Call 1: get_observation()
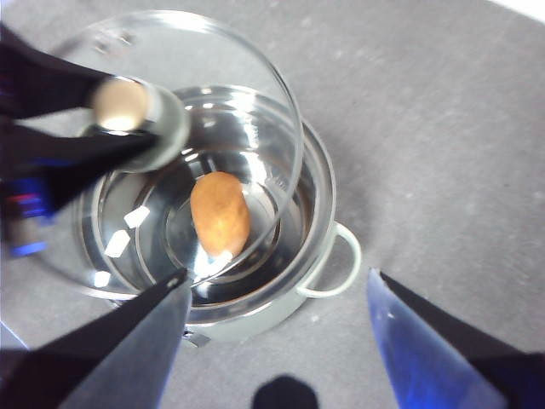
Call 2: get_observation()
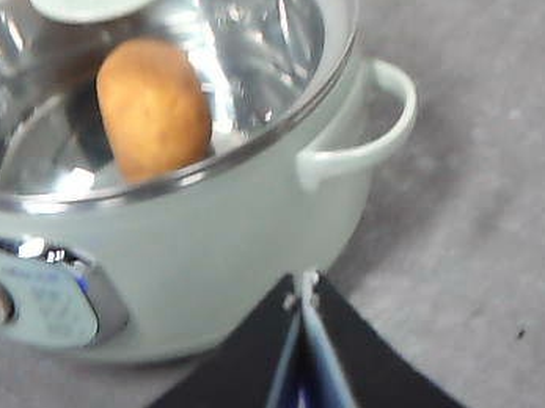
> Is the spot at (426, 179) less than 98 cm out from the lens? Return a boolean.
true
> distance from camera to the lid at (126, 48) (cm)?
around 38.0 cm
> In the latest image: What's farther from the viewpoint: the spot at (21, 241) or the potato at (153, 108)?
the potato at (153, 108)
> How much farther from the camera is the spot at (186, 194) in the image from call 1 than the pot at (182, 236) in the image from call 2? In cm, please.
13.9 cm
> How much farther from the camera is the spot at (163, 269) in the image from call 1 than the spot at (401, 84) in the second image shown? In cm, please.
7.5 cm
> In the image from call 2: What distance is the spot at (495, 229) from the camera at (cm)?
around 41.0 cm
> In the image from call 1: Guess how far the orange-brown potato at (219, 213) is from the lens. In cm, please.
around 36.5 cm
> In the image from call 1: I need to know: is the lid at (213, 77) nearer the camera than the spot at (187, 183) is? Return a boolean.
false
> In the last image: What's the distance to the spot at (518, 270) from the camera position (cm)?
around 38.9 cm
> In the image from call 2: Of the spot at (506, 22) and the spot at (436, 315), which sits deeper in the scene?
the spot at (506, 22)
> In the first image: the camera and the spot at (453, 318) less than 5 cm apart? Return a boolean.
false
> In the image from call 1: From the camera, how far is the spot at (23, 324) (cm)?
around 44.4 cm
